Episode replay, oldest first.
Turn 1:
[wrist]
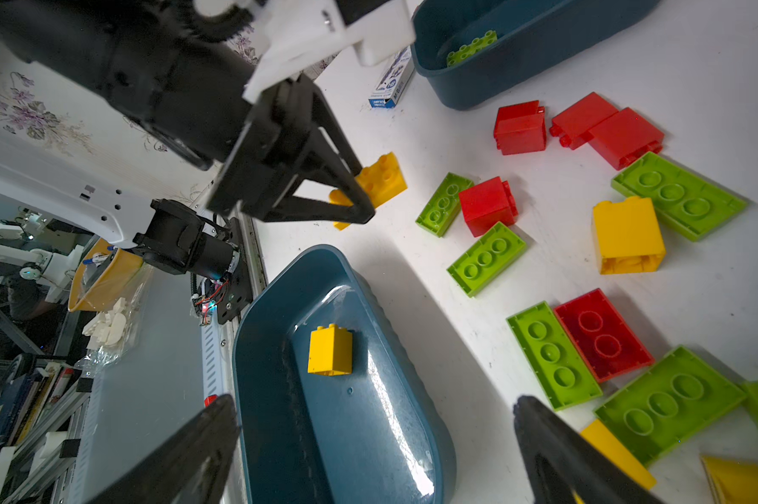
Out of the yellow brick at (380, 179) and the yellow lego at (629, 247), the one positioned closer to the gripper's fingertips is the yellow brick.
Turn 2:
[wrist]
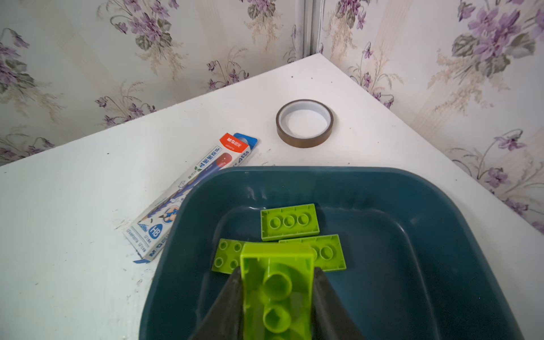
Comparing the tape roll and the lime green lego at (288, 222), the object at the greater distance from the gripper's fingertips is the tape roll.
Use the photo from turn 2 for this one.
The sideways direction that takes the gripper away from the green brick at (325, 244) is left.
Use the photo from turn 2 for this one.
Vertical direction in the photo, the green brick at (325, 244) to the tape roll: up.
